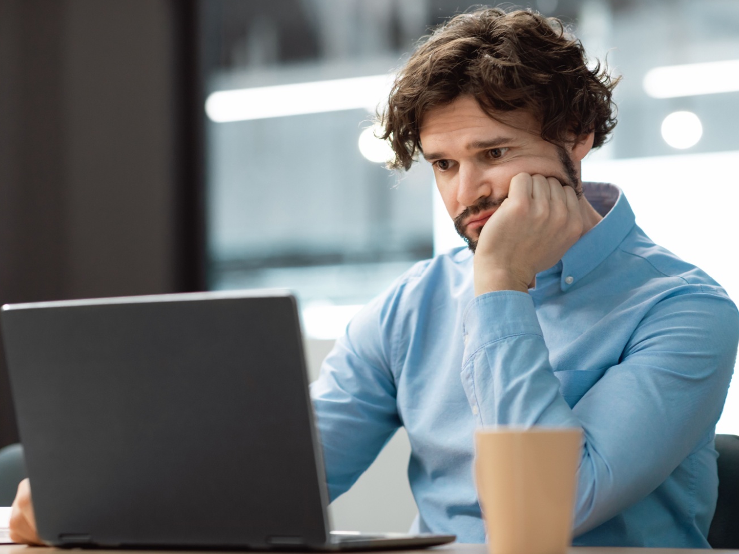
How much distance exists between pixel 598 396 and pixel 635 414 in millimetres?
71

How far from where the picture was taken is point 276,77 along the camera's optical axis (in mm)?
7366

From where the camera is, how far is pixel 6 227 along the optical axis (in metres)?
4.34

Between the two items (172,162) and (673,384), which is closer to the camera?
(673,384)

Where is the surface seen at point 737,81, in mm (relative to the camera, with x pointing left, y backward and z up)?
(-1320, -6511, 702)

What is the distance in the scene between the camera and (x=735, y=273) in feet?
18.0

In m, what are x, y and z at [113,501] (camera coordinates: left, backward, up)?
(0.22, -1.58, -0.20)

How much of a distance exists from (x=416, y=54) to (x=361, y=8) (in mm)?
4207

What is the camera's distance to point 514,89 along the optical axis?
2709 millimetres

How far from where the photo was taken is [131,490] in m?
1.56

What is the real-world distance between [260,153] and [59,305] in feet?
18.5

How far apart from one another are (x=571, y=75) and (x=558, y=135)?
19 cm

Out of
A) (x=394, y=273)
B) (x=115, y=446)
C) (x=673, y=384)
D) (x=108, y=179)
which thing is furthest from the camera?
(x=394, y=273)

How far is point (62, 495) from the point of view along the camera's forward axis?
1.62 m

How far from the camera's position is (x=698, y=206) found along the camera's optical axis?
582 cm

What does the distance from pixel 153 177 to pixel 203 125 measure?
0.40 m

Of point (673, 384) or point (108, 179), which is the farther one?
point (108, 179)

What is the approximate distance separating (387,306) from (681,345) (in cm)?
80

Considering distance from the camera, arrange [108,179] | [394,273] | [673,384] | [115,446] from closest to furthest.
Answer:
[115,446], [673,384], [108,179], [394,273]

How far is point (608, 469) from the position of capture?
196cm

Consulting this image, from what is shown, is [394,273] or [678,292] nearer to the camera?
[678,292]

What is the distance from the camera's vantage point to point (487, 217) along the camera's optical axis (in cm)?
268

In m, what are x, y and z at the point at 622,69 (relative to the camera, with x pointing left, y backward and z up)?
(-0.94, -6.76, 0.77)
